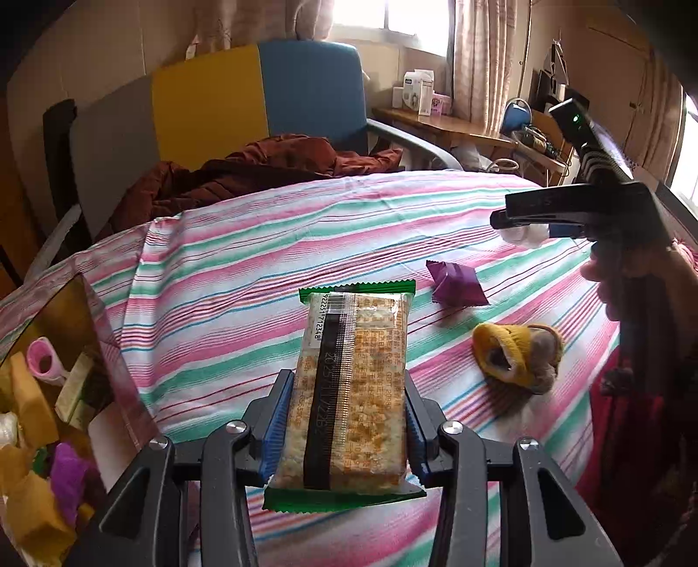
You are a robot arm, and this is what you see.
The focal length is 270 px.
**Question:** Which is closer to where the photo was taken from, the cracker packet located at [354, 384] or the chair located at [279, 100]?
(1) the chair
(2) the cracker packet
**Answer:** 2

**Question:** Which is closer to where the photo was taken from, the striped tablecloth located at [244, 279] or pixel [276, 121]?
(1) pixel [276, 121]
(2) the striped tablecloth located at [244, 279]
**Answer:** 2

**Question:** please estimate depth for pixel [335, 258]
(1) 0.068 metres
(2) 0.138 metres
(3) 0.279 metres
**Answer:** 3

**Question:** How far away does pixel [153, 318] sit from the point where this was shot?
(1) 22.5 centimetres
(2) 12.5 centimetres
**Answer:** 1

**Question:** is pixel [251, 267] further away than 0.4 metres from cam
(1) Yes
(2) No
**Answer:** 2

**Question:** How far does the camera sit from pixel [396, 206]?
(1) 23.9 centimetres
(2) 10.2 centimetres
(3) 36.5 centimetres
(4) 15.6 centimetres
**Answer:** 3

